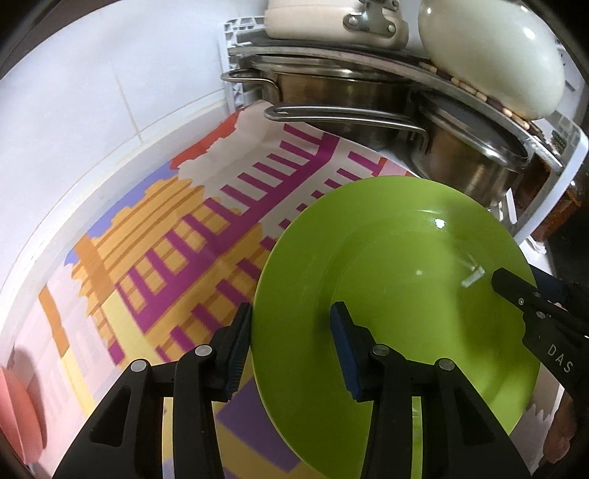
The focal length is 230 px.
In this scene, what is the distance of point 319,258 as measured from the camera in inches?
5.11

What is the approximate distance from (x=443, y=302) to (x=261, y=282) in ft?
0.399

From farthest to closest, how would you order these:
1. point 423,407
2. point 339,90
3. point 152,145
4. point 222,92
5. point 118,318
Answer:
point 222,92 → point 152,145 → point 339,90 → point 118,318 → point 423,407

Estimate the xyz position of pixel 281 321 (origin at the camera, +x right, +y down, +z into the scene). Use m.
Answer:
(-0.005, 0.035, 0.108)

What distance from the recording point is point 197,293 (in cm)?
15.0

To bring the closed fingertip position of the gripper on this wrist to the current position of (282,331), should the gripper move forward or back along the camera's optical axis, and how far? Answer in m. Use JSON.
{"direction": "back", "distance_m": 0.025}

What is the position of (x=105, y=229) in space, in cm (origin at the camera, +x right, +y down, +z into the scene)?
(-19.5, -2.2, 17.7)

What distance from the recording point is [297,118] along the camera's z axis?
159 mm

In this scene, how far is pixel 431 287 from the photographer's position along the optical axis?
13.3 cm

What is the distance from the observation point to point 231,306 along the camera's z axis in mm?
146

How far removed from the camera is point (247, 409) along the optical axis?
0.109 m

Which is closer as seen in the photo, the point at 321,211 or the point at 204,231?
the point at 321,211

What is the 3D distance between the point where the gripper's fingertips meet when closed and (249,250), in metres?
0.061

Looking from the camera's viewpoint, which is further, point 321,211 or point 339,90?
point 339,90

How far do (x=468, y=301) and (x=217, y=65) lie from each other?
365 mm

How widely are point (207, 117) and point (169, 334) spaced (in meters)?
0.254

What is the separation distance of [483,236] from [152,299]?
26.3 centimetres

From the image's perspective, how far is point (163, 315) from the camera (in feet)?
0.462

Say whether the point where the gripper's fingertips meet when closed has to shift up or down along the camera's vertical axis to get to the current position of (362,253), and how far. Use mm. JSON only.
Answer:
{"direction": "up", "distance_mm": 33}

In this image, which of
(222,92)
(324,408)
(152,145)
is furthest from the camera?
(222,92)

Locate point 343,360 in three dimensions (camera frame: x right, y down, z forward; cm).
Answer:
(2.1, 4.5, 8.4)

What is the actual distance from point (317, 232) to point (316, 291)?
35 millimetres

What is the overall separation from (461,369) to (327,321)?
3.94 inches

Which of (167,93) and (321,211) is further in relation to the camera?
(167,93)

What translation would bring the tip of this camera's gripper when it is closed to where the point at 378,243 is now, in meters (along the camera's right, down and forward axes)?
(0.058, -0.039, 0.013)

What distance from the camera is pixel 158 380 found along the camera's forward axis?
0.201 ft

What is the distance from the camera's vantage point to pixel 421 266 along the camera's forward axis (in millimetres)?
139
